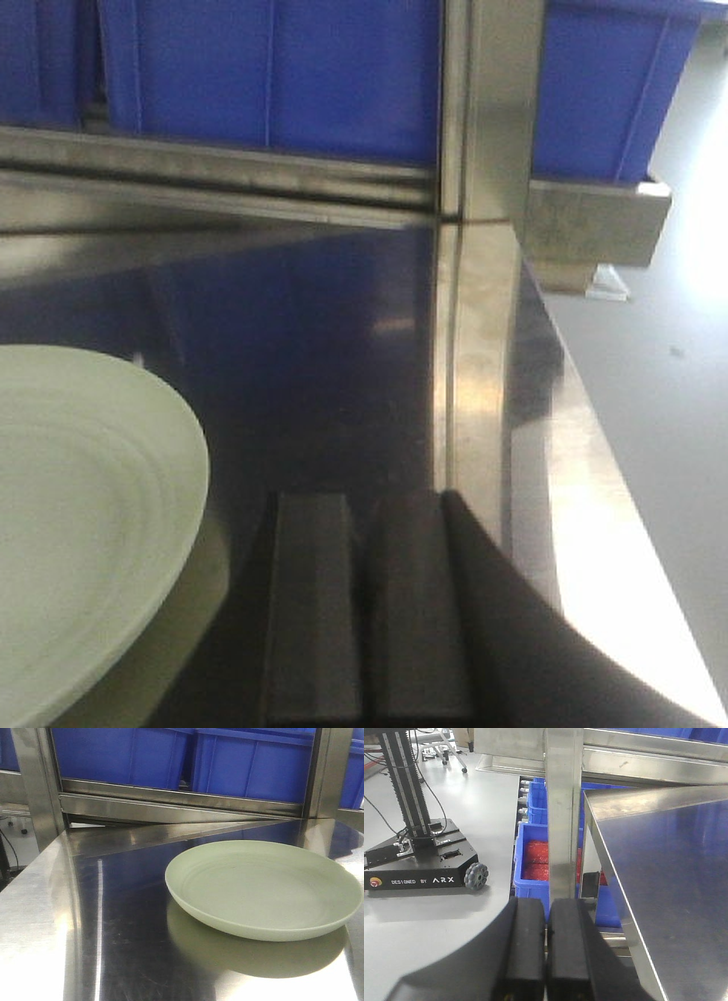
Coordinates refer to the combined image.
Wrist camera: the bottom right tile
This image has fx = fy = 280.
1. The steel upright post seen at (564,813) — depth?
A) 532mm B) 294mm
A) 532mm
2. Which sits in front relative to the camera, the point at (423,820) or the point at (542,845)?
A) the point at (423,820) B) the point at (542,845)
B) the point at (542,845)
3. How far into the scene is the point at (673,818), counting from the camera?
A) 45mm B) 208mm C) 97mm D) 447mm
D) 447mm
